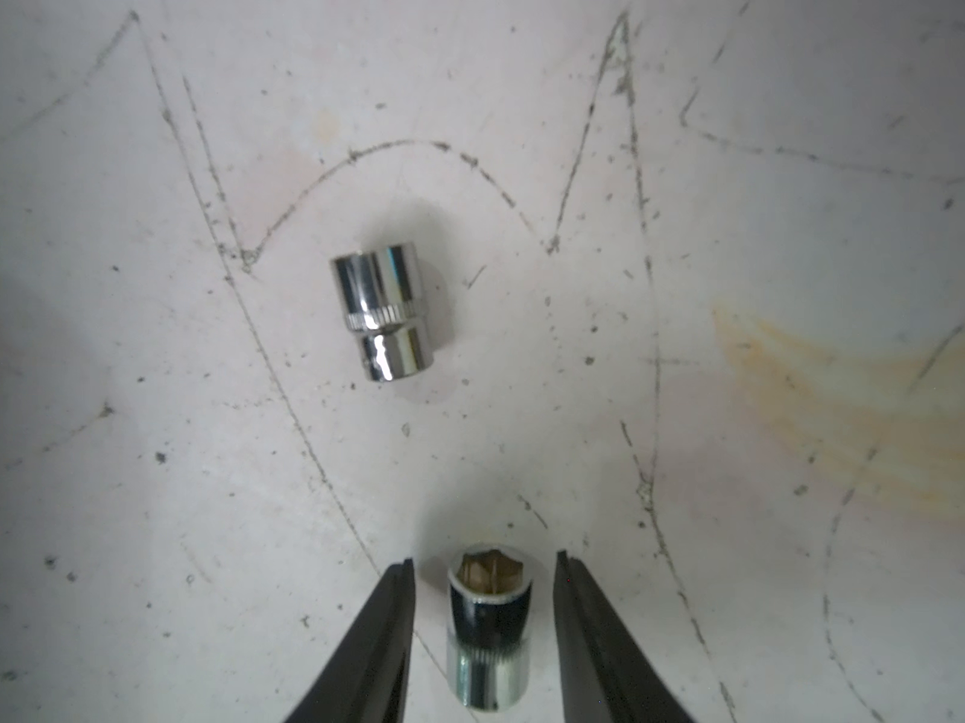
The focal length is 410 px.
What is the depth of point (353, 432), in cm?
10.1
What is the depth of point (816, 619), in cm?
10.6
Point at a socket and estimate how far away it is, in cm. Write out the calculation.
Location: (490, 631)
Endpoints: (449, 628), (524, 630)
Size in the image = √((524 - 449)² + (630 - 628)²) = 75 px
Physical size ≈ 1.7 cm
Depth = focal length · physical size / size in the image = 410 · 1.7 / 75 = 9.3 cm
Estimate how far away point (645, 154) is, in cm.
9.2
